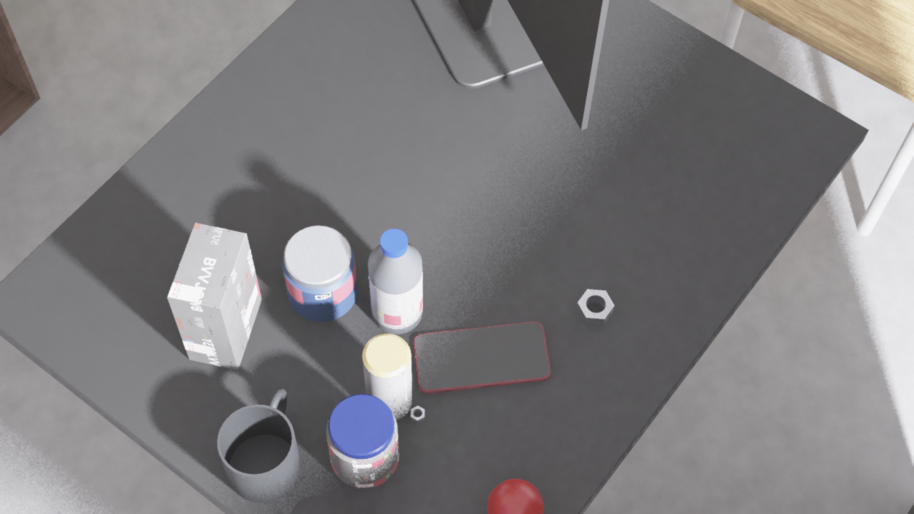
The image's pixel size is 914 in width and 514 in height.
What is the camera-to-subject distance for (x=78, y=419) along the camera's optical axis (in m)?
2.570

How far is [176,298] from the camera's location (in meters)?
1.541

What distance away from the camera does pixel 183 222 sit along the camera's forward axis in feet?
5.829

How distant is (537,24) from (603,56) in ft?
0.649

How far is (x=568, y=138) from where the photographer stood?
1.846 metres

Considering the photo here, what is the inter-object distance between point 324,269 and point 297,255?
3.7 cm

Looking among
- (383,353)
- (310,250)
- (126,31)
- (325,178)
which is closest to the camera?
(383,353)

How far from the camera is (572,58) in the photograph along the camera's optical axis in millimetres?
1664

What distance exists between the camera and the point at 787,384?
2.627 m

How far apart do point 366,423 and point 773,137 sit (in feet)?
2.260

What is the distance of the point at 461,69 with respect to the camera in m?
1.884

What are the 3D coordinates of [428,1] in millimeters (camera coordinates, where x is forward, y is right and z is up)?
(1939, -39, 350)

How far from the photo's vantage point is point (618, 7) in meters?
1.951

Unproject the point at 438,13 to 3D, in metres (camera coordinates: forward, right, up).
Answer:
(1.929, -0.026, 0.332)

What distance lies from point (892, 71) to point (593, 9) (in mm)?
1047

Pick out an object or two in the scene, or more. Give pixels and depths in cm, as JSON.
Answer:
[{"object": "nut", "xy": [598, 299], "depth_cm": 172.2}, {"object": "mug", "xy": [260, 450], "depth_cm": 162.9}]

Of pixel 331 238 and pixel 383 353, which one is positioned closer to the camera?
pixel 383 353

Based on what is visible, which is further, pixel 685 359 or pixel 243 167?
pixel 243 167
